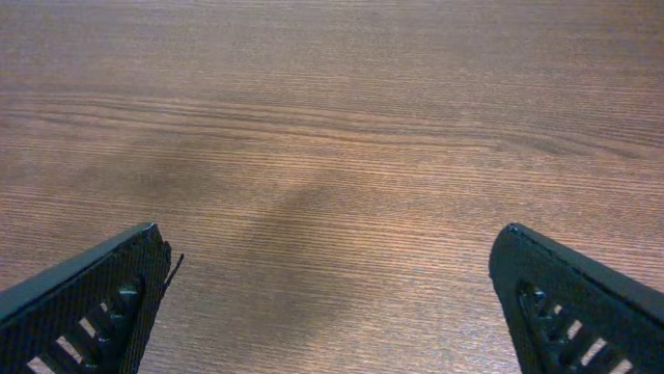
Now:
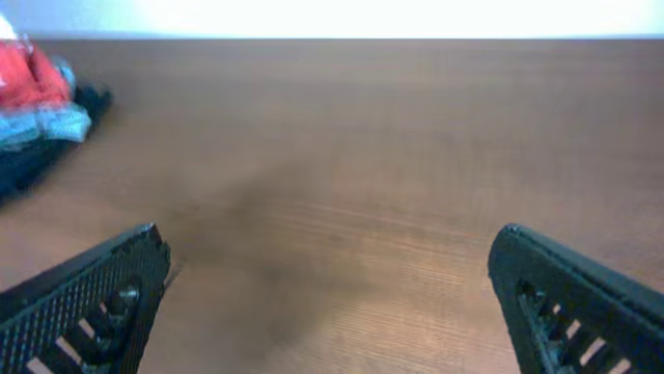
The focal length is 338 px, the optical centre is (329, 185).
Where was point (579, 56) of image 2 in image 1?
out of view
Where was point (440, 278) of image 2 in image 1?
[369, 172]
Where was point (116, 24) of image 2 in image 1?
out of view
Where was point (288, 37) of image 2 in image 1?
out of view
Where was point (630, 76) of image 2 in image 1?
out of view
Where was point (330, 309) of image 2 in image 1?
[241, 219]
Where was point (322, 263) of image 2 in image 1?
[229, 169]
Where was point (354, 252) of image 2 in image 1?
[268, 154]
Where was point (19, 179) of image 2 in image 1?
out of view
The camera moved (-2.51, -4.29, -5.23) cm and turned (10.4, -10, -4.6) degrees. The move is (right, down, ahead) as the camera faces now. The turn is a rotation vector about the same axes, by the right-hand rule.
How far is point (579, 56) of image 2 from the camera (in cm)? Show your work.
Match in image 1: out of view, so can't triangulate
Depth ≈ 51.3 cm
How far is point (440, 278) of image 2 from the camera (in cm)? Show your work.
Match in image 1: (369, 172)
Lens distortion: small
With the camera's turn undone = (369, 172) rotated by (-10.4, 10, 4.6) degrees = (430, 240)
Shift in y = 240 − 278 = -38 px
Pixels from centre = 240 − 185 = 55 px
Depth = (focal length × move down − pixels from centre × move ahead) ÷ shift = (338 × (-4.29) − 55 × (-5.23)) ÷ (-38) = (-1450.02 − (-287.65)) ÷ (-38) = -1162.37 ÷ (-38) = 30.6 cm
